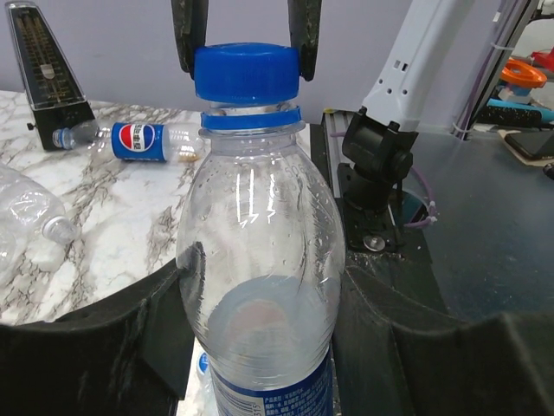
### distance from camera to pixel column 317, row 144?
~666mm

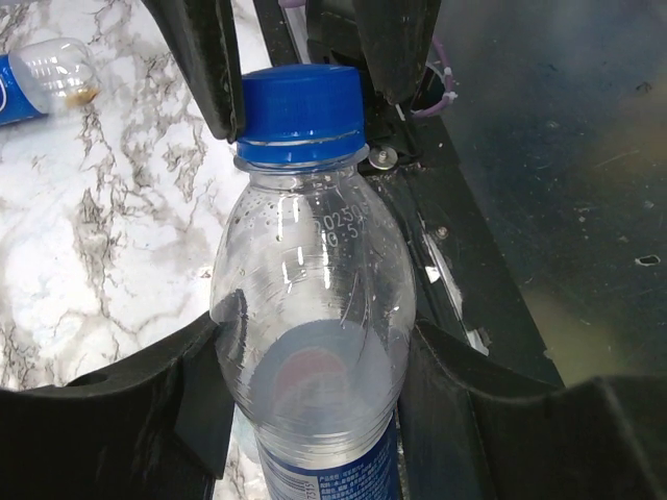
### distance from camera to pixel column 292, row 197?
~92mm

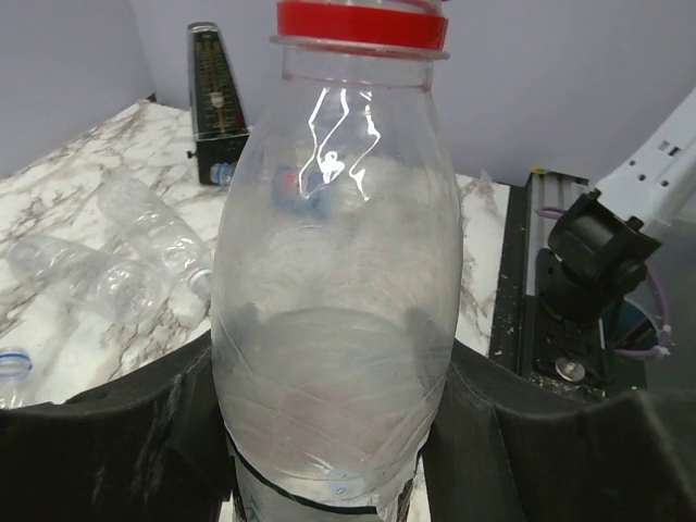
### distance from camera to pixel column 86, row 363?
~414mm

